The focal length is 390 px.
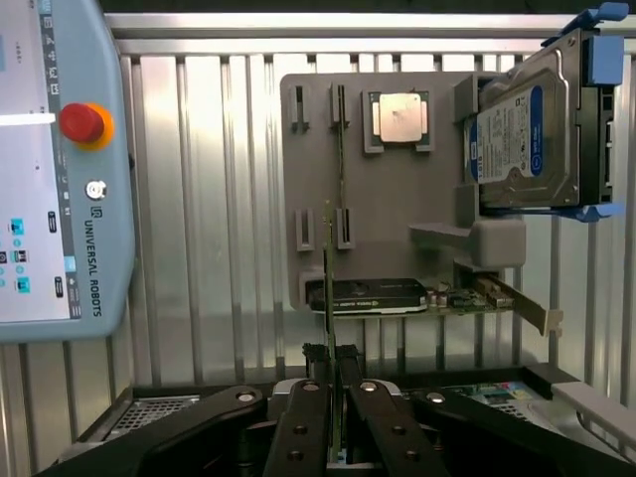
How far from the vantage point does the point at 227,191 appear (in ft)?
1.198

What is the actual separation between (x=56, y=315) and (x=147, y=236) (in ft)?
0.324

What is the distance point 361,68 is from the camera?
14.32 inches

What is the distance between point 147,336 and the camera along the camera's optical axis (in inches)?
14.46

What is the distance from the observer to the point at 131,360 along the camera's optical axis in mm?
367

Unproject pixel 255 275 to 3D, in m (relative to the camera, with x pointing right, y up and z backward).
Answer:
(-0.058, -0.031, -0.372)

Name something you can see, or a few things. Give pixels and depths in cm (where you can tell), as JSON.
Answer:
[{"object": "silver CPU chip", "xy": [399, 117], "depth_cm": 34.7}, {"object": "grey holder", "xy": [397, 210], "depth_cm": 36.6}, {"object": "ram", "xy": [330, 268]}, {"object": "blue-labelled hard drive", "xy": [527, 129], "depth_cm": 26.3}]

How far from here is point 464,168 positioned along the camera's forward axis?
1.181 ft

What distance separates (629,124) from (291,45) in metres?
0.344

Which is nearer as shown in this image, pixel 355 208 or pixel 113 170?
pixel 113 170

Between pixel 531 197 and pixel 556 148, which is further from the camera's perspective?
pixel 531 197

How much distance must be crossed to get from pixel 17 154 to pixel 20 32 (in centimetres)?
9.6

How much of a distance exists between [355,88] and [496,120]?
126mm

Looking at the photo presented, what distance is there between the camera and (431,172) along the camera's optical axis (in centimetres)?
36.5

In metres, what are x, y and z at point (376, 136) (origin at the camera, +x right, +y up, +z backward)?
(0.053, 0.095, -0.348)

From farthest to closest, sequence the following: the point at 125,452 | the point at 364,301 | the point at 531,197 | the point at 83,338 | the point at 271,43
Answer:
the point at 271,43 > the point at 83,338 > the point at 364,301 > the point at 531,197 > the point at 125,452

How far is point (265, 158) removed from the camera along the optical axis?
36.5 centimetres

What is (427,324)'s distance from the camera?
389 millimetres
